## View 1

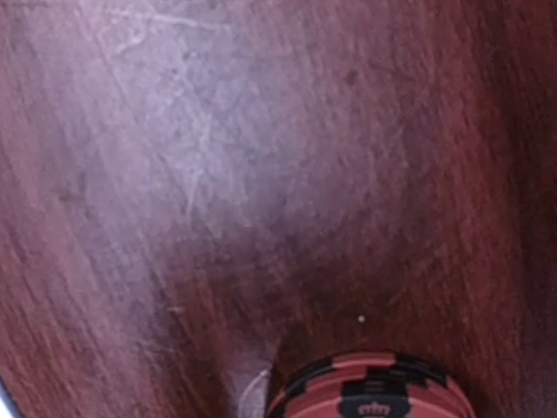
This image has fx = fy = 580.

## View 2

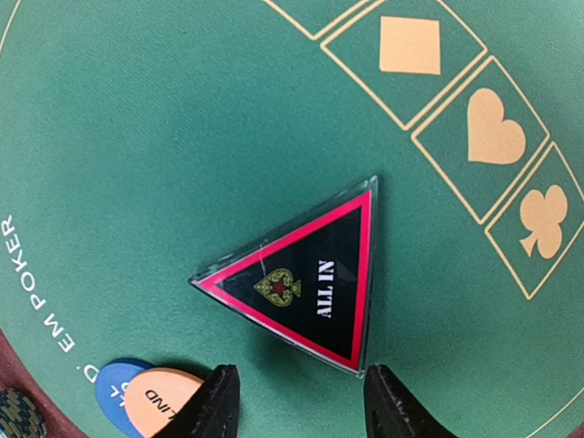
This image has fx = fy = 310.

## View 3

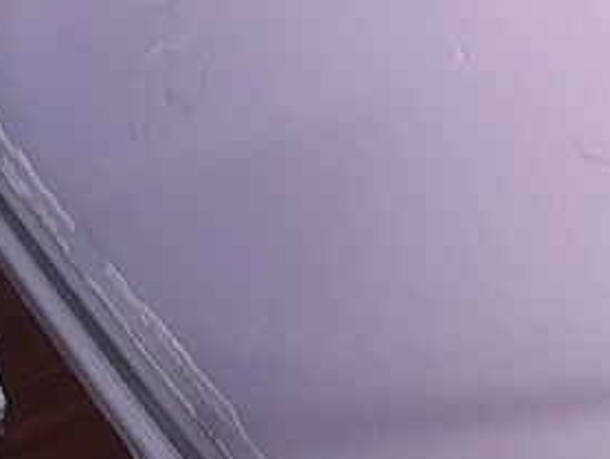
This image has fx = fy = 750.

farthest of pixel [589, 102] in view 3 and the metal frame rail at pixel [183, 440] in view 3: the metal frame rail at pixel [183, 440] in view 3
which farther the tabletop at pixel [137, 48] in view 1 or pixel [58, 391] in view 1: pixel [58, 391] in view 1
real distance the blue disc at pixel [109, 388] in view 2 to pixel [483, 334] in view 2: 6 inches
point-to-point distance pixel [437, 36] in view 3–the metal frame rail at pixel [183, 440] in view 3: 7 inches
